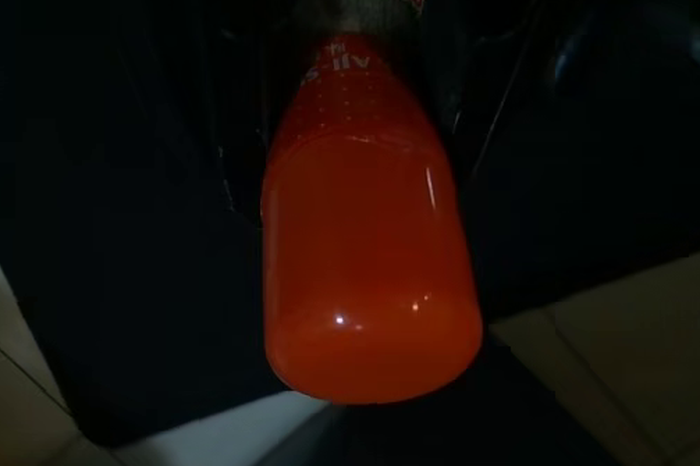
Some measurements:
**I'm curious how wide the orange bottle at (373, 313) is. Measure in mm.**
Approximately 24 millimetres.

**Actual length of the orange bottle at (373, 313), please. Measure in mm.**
Around 50 millimetres long.

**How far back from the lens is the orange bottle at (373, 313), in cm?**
About 6.1 centimetres from the camera.

